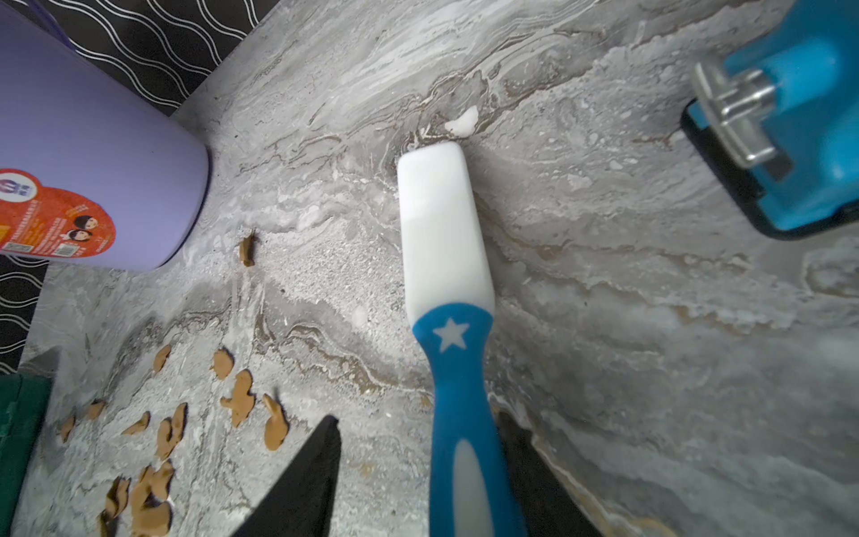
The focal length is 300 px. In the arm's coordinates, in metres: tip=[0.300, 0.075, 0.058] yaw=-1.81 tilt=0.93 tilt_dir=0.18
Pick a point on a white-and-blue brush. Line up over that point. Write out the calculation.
White-and-blue brush: at (442, 232)
Going straight down, the gripper lands at: (481, 419)
Gap right in the image ≈ 0.000 m
Gap up in the image ≈ 0.072 m
Image right, in the arm's axes = (cos(yaw), sin(yaw)) = (cos(-1.81), sin(-1.81)) = (-0.237, -0.972)
Image up, in the arm's axes = (-sin(yaw), cos(yaw)) = (0.972, -0.237)
Move = gap right × image right + gap up × image up = 0.000 × (-0.237, -0.972) + 0.072 × (0.972, -0.237) = (0.070, -0.017) m
New position = tip + move = (0.300, 0.075) + (0.070, -0.017) = (0.370, 0.058) m
Distance to move = √(0.070² + (-0.017)²) = 0.072 m
Lined up already (within 0.02 m)? 0.072 ≥ 0.02, so no
